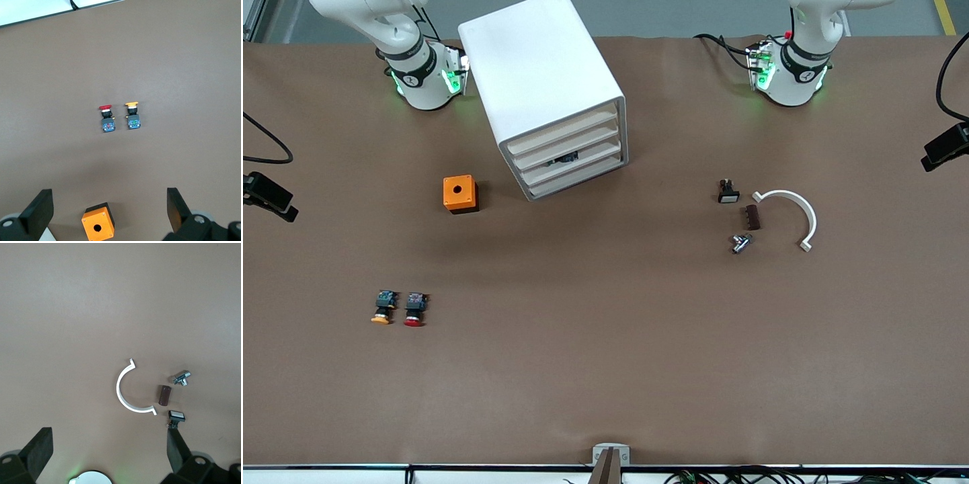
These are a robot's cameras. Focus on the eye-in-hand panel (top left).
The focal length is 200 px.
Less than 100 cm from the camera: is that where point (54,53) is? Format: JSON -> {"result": true}
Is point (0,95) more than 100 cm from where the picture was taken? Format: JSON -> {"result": false}
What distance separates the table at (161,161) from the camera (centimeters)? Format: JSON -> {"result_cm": 59.3}
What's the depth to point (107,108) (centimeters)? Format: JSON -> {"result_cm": 57.6}
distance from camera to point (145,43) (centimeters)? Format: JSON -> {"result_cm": 58.1}
